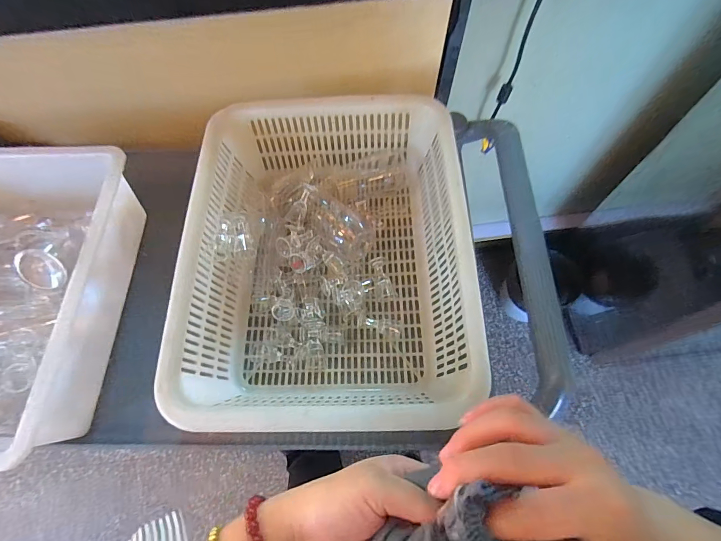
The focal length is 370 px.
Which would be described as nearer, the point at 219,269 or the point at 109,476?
the point at 219,269

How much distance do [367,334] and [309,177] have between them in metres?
0.281

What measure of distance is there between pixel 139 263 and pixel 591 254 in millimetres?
1279

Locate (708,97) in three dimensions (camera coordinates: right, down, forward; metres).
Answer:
(0.784, -0.389, 0.824)

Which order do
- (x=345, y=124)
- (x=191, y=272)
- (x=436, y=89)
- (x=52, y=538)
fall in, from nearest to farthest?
(x=191, y=272), (x=345, y=124), (x=436, y=89), (x=52, y=538)

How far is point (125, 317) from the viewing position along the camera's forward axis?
1.783ft

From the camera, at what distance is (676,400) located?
3.918 ft

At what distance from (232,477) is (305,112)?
1.163m

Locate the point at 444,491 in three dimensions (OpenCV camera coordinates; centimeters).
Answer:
(4.4, 11.4, 19.0)

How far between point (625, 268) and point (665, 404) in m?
0.472

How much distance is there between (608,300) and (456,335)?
1.055 metres

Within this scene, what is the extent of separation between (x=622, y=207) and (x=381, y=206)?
90.3 cm

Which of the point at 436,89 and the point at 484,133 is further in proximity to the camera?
the point at 436,89

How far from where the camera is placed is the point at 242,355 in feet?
1.692

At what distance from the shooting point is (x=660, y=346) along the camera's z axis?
3.897 ft

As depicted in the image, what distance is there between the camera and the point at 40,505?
121.5 centimetres

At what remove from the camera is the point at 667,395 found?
119.8cm

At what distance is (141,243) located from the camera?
60.0 cm

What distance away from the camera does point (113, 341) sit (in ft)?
1.702

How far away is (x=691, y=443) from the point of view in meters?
1.158

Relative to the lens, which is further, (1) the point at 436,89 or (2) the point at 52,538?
(2) the point at 52,538

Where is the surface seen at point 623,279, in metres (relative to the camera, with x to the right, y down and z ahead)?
(0.842, 0.028, 1.169)

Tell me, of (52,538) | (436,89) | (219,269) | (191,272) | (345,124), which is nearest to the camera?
(191,272)
